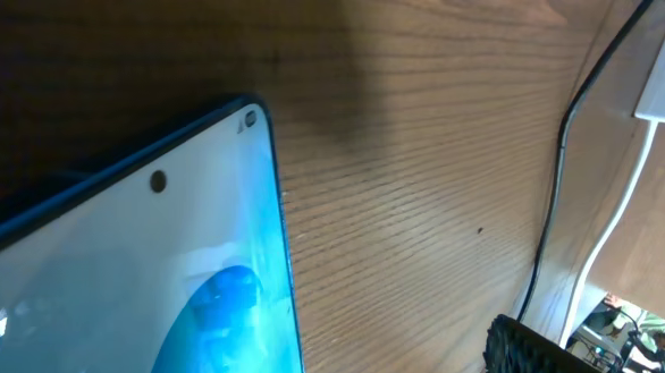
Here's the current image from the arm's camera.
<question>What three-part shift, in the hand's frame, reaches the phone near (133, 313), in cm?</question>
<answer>Left: 3.8 centimetres, up: 2.2 centimetres, back: 1.7 centimetres.</answer>
